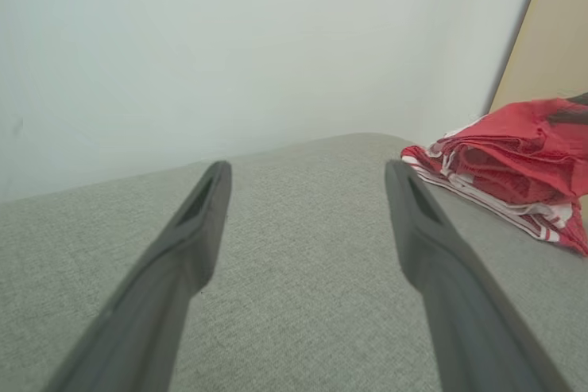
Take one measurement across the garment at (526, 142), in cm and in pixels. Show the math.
True size ≈ 12.4 cm
Edge pixels: (491, 210), (549, 100)
Size in the image = √((549 − 491)² + (210 − 100)²) = 124 px
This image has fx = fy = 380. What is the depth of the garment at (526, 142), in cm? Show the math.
Distance = focal length × true size / size in the image = 380 × 12.4 / 124 = 38.0 cm
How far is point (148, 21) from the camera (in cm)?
43.1
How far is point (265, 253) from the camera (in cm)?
24.5
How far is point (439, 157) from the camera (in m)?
0.406
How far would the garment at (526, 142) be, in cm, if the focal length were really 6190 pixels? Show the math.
Distance = focal length × true size / size in the image = 6190 × 12.4 / 124 = 619.0 cm
